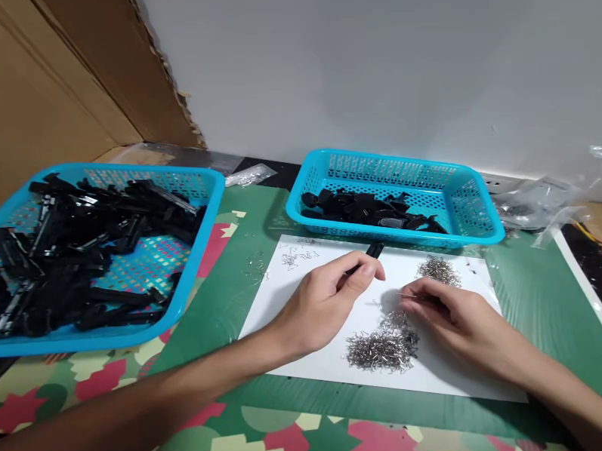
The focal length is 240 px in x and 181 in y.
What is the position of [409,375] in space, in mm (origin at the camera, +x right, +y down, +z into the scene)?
(108, 200, 217)

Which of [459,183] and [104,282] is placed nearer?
[104,282]

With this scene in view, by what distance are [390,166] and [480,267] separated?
255 mm

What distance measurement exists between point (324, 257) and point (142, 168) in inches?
11.31

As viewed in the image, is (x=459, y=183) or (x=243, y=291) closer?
(x=243, y=291)

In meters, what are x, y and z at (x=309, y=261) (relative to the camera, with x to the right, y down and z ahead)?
(0.012, 0.063, 0.318)

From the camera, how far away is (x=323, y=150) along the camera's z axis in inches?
14.96

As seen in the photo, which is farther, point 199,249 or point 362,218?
point 362,218

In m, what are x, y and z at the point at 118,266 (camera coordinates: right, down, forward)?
(-0.213, 0.066, 0.323)

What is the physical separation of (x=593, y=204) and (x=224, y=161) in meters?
0.695

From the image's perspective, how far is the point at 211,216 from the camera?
0.978ft

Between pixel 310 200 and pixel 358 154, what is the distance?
15.6cm

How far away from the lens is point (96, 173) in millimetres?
363

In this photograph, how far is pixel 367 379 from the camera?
0.217m

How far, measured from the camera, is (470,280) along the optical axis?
0.943 ft

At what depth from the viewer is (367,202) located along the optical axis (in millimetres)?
302

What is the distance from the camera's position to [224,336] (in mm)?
256

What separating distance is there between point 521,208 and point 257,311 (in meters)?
0.436

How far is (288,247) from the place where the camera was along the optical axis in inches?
13.16

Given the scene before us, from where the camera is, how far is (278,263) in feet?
1.040

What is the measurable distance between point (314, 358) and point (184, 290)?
0.154 metres
